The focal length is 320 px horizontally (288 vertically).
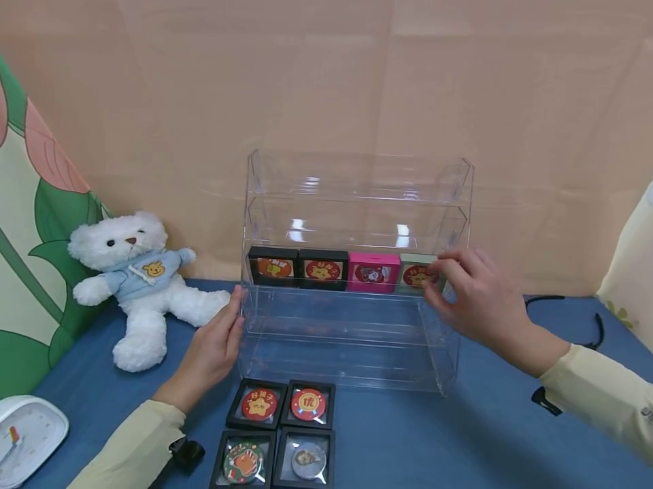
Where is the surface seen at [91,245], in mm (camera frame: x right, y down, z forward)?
(-397, 1, 541)

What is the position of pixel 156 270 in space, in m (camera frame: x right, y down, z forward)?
(-0.306, 0.052, 0.578)

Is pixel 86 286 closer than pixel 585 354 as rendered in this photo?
No

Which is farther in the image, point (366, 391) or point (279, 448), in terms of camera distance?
point (366, 391)

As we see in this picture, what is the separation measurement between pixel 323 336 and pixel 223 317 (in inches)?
8.43

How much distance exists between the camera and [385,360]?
1.769 feet

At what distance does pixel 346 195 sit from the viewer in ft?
1.82

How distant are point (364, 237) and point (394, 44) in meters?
0.33

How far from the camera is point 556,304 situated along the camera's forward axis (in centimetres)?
66.5

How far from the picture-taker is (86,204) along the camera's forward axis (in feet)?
1.91

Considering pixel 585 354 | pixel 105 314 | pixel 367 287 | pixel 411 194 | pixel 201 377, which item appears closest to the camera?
pixel 585 354

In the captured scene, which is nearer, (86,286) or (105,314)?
(86,286)

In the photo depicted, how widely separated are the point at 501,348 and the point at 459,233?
0.19m

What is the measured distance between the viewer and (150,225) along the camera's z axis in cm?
59.3

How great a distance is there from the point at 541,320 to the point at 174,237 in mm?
754

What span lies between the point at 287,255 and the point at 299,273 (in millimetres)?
33

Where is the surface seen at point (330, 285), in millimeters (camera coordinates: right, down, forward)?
(6, 69, 487)

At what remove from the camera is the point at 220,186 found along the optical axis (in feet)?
1.89

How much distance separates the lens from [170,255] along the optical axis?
61.5cm

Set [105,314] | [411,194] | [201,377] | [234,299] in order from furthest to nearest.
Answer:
1. [105,314]
2. [411,194]
3. [234,299]
4. [201,377]

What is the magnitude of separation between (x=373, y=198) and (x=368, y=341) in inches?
11.03

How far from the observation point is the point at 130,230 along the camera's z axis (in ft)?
1.82

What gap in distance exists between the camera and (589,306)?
674 mm
